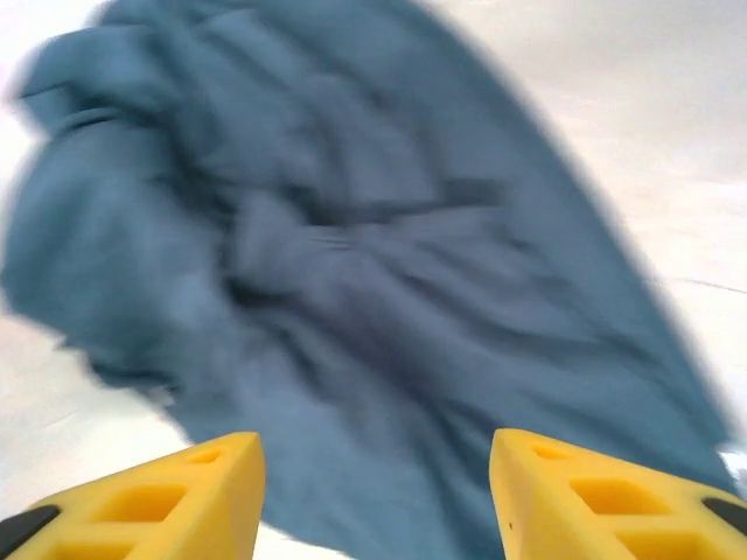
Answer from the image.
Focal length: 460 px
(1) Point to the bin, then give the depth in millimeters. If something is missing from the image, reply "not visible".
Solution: not visible
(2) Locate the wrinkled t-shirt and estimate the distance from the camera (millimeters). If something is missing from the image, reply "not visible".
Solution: (x=350, y=268), 239 mm
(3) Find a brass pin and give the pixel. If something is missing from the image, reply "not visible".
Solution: not visible
